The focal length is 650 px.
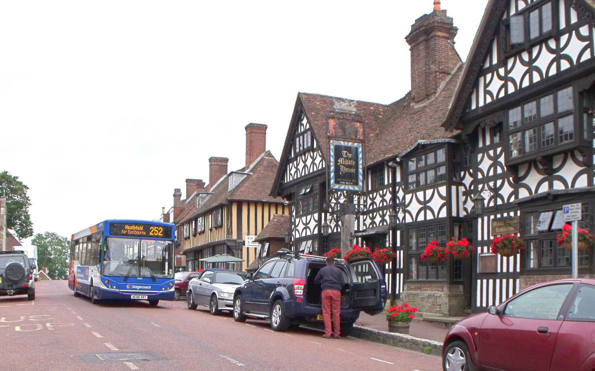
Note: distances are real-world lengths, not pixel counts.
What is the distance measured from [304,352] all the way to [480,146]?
10132mm

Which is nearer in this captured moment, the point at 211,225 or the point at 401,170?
the point at 401,170

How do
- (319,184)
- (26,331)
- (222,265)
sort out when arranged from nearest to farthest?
(26,331) → (319,184) → (222,265)

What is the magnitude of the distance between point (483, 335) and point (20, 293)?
21.2 meters

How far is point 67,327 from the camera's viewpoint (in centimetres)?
1423

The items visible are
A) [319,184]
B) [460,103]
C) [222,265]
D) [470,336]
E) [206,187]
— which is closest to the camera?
[470,336]

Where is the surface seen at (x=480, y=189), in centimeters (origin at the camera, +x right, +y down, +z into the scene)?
(525, 12, 1864)

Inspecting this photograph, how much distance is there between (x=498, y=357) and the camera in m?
7.95

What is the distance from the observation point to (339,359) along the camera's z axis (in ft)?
34.2

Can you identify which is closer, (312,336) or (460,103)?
(312,336)

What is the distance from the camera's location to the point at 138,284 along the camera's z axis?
850 inches

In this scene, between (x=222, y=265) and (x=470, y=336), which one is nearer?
(x=470, y=336)

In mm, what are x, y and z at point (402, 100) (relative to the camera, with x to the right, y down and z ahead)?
(4390, -3554, 27031)

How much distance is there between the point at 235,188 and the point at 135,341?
1156 inches

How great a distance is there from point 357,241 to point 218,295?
278 inches

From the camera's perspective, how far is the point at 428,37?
23.8m

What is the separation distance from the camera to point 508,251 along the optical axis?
16391 millimetres

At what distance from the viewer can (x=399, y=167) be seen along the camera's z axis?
2225cm

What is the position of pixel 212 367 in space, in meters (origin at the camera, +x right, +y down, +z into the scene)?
(-1.19, 2.53, 9.07)

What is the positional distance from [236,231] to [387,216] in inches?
730

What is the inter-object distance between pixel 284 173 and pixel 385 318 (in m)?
13.4

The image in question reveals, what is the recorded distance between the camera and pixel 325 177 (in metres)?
26.2

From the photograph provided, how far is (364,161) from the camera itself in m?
20.6
